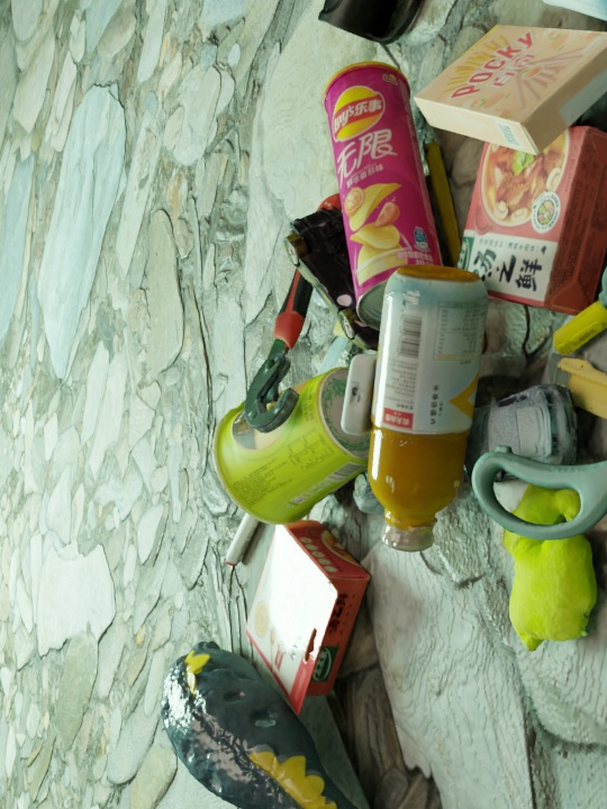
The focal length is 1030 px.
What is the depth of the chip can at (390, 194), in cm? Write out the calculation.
Edges: (339, 70), (378, 326)
Physical size parallel to the image plane ≈ 19.8 cm
Size in pixels = √((378 − 339)² + (326 − 70)²) = 259 px
Distance from the camera = focal length × physical size / size in pixels = 1030 × 19.8 / 259 = 78.7 cm
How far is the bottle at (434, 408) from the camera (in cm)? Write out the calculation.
Edges: (440, 265), (409, 551)
Physical size parallel to the image plane ≈ 19.1 cm
Size in pixels = √((440 − 409)² + (551 − 265)²) = 288 px
Distance from the camera = focal length × physical size / size in pixels = 1030 × 19.1 / 288 = 68.3 cm
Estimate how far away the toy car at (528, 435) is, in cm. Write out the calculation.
Edges: (469, 434), (577, 434)
Physical size parallel to the image plane ≈ 7.0 cm
Size in pixels = 577 − 469 = 108 px
Distance from the camera = focal length × physical size / size in pixels = 1030 × 7.0 / 108 = 66.8 cm
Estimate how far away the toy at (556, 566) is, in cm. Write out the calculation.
Edges: (541, 487), (554, 640)
Physical size parallel to the image plane ≈ 9.6 cm
Size in pixels = √((554 − 541)² + (640 − 487)²) = 154 px
Distance from the camera = focal length × physical size / size in pixels = 1030 × 9.6 / 154 = 64.2 cm
